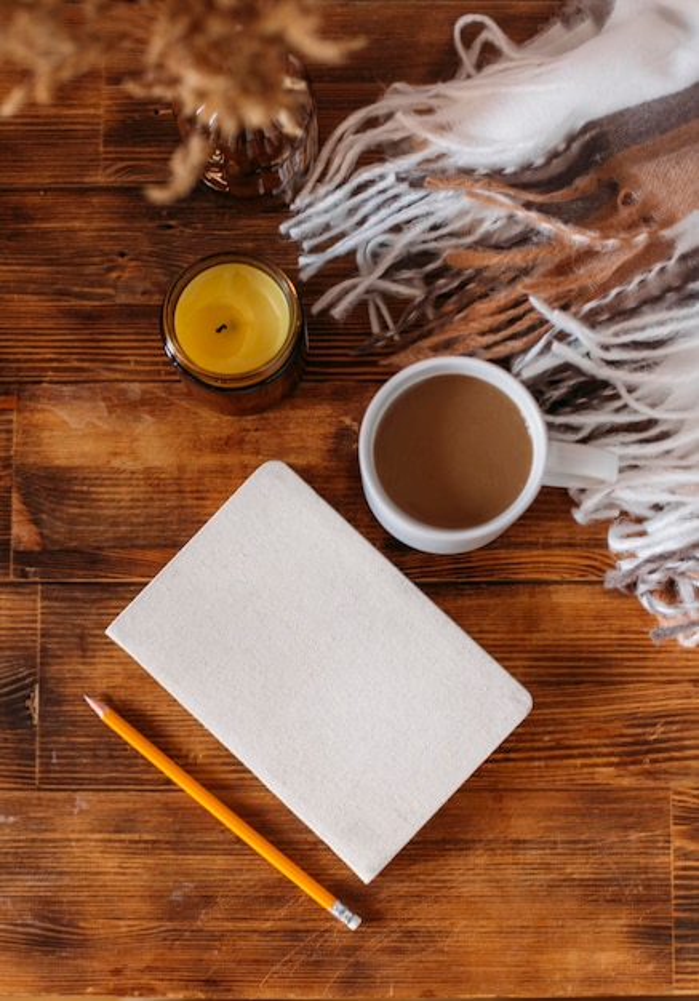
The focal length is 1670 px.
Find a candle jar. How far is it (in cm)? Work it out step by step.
Location: (235, 331)
Edge pixels: (208, 258), (263, 410)
Apparent span = √((263 − 208)² + (410 − 258)²) = 162 px
Physical span ≈ 8.2 cm
Depth = focal length × physical span / apparent span = 1670 × 8.2 / 162 = 84.5 cm
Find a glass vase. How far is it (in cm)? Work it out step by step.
Location: (263, 149)
Edge pixels: (208, 186), (315, 112)
Apparent span = √((315 − 208)² + (186 − 112)²) = 130 px
Physical span ≈ 6.7 cm
Depth = focal length × physical span / apparent span = 1670 × 6.7 / 130 = 86.1 cm
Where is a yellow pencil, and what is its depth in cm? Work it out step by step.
Location: (224, 814)
Edge pixels: (83, 696), (355, 926)
Apparent span = √((355 − 83)² + (926 − 696)²) = 356 px
Physical span ≈ 18.2 cm
Depth = focal length × physical span / apparent span = 1670 × 18.2 / 356 = 85.4 cm
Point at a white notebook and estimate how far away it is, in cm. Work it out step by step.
Location: (322, 667)
Edge pixels: (191, 539), (453, 792)
Apparent span = √((453 − 191)² + (792 − 539)²) = 364 px
Physical span ≈ 18.6 cm
Depth = focal length × physical span / apparent span = 1670 × 18.6 / 364 = 85.3 cm
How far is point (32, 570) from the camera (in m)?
0.880
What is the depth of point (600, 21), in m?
0.879
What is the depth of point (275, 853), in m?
0.853
